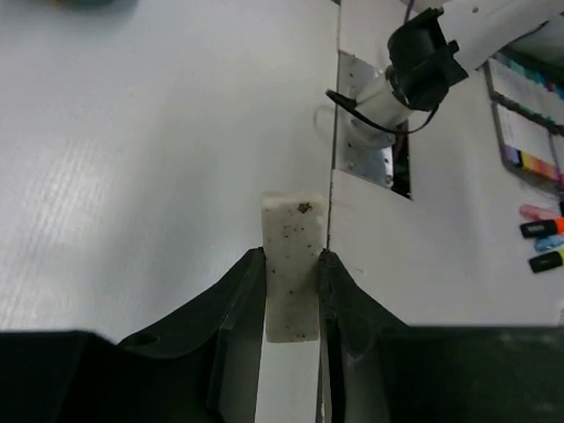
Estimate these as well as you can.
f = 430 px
### What is the distance between the camera and point column 237, row 137 (mm)?
475 mm

### So how far away from us is point column 277, row 146 in this picture (mm)?
496 mm

### does the camera sit more than 200 mm from point column 233, row 273
no

